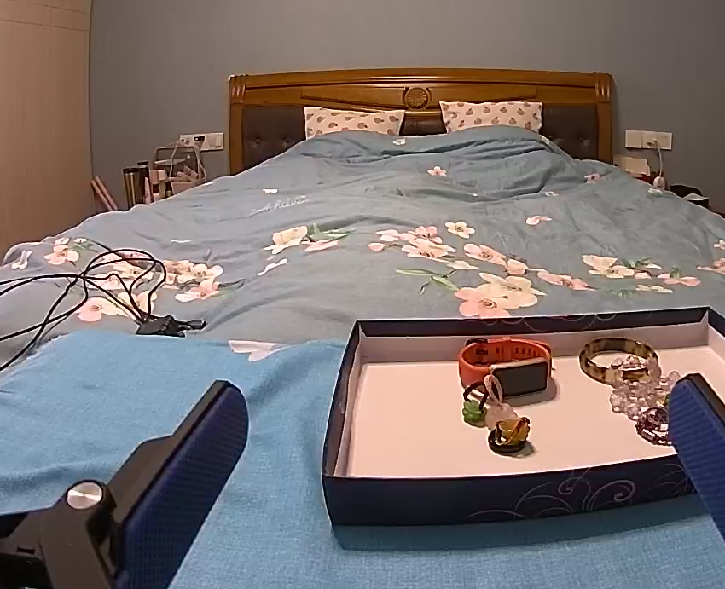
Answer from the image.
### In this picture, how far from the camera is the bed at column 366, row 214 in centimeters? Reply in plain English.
The distance from the camera to the bed at column 366, row 214 comes out to 103 centimeters.

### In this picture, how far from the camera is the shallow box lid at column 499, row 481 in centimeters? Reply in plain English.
The distance from the camera to the shallow box lid at column 499, row 481 comes out to 22 centimeters.

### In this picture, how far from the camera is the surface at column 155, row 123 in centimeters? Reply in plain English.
The distance from the camera to the surface at column 155, row 123 comes out to 251 centimeters.

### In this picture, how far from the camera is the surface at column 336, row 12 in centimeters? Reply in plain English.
The distance from the camera to the surface at column 336, row 12 comes out to 219 centimeters.

